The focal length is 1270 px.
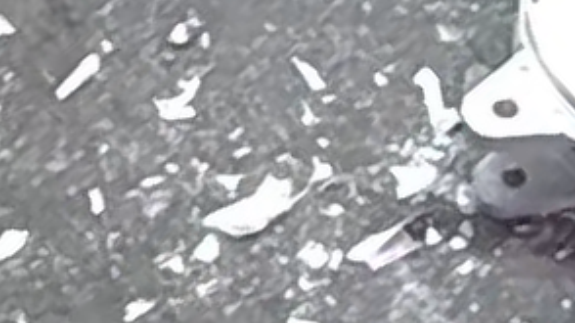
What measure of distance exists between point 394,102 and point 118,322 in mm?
117

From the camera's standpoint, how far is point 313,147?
0.43 m

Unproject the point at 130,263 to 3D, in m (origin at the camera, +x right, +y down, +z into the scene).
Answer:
(-0.049, 0.032, 0.407)

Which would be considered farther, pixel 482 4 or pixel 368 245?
pixel 482 4

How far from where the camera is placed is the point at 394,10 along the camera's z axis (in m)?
0.46

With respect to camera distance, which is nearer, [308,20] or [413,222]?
[413,222]

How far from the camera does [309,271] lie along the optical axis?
40.2 centimetres

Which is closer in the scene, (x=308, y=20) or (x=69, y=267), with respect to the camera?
(x=69, y=267)

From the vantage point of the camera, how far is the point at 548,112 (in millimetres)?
382

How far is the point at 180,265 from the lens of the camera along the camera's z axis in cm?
40.6

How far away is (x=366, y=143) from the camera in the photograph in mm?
426

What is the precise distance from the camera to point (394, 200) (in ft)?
1.36

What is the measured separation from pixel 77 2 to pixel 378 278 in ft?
0.50

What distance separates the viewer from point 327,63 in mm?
444

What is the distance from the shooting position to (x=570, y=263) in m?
0.40

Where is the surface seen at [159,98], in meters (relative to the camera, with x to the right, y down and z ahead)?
(-0.043, -0.021, 0.439)

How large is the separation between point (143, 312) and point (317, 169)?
0.239ft

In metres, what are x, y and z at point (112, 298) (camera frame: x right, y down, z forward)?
(-0.053, 0.042, 0.402)

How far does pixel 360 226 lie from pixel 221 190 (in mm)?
47

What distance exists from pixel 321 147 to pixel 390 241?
0.140ft

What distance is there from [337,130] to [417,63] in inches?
1.54
